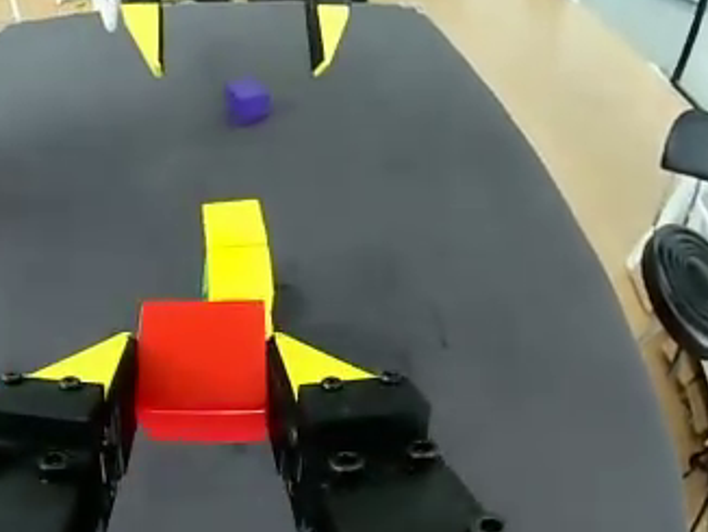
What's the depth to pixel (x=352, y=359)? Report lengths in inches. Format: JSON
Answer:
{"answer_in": 11.6}
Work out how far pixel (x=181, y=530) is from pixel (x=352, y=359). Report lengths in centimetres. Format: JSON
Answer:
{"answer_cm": 14.7}
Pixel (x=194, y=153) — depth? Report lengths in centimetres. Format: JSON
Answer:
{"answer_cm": 37.9}
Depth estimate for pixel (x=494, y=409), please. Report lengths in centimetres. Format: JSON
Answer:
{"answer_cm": 28.9}
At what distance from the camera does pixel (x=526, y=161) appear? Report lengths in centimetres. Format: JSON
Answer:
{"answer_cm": 45.4}
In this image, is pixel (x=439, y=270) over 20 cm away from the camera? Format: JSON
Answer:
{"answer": true}
